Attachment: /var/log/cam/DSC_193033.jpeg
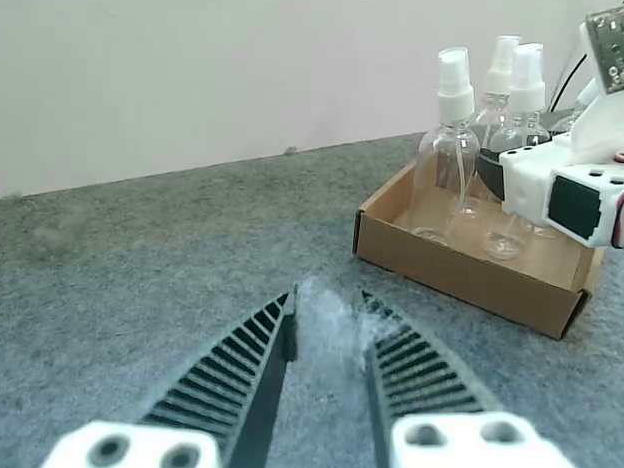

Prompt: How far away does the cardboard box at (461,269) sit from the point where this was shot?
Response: approximately 29.3 cm

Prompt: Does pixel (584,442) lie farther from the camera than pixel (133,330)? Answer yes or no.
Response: no

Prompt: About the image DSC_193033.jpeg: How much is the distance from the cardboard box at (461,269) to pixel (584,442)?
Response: approximately 11.2 cm

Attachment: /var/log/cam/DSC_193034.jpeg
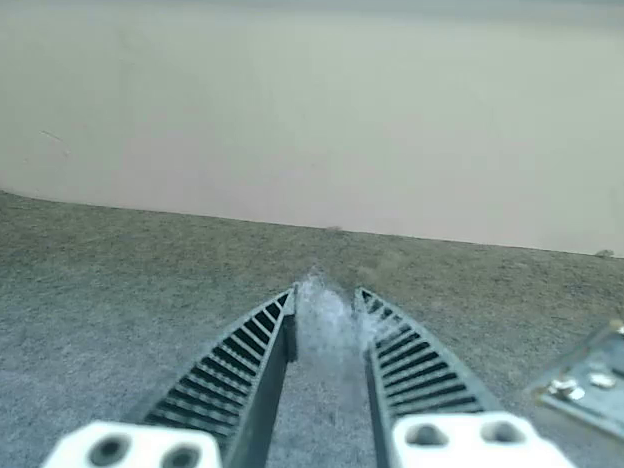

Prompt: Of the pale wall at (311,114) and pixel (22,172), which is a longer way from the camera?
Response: pixel (22,172)

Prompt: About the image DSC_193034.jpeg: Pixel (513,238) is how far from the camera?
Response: approximately 45.4 cm

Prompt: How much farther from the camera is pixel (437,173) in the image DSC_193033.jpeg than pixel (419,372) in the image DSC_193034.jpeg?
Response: 22.6 cm

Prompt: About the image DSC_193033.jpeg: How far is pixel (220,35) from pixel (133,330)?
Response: approximately 27.1 cm

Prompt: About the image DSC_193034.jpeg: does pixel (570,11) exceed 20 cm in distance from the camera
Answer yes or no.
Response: yes

